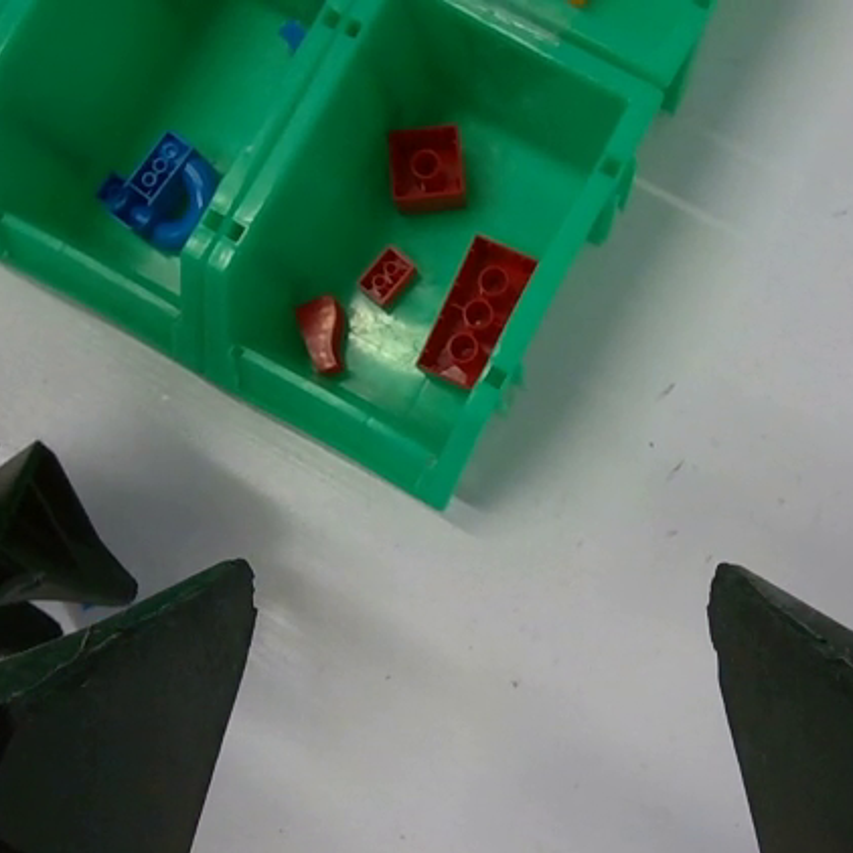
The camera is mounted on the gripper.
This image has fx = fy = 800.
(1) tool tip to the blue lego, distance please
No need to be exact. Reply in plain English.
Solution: Looks like 30 centimeters.
